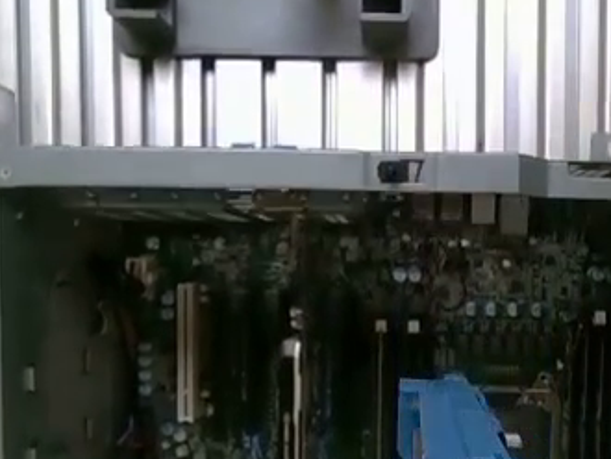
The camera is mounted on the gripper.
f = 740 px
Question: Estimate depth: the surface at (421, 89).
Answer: 48.4 cm

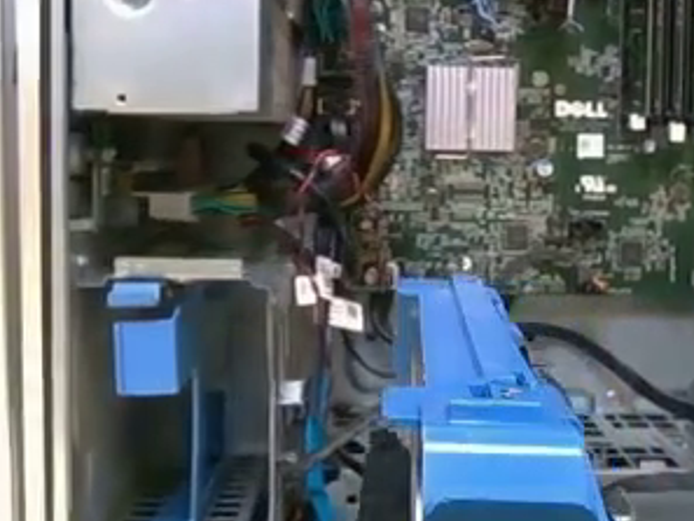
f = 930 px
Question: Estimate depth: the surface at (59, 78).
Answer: 31.1 cm

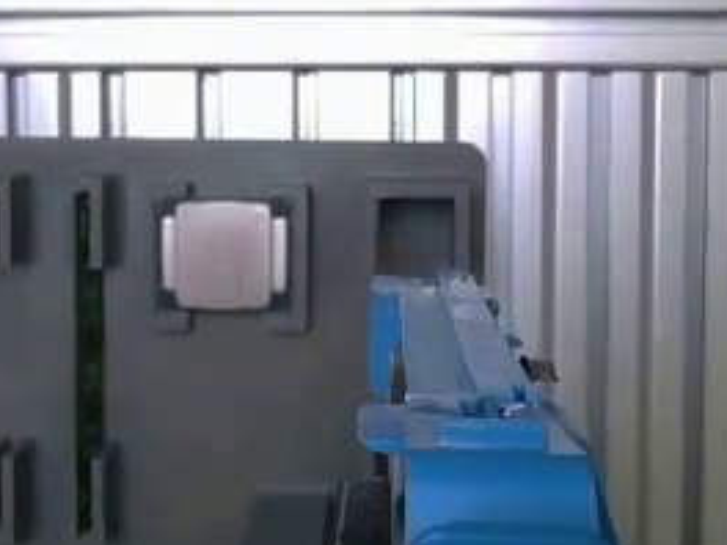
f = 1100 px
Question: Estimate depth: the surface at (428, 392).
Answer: 15.3 cm

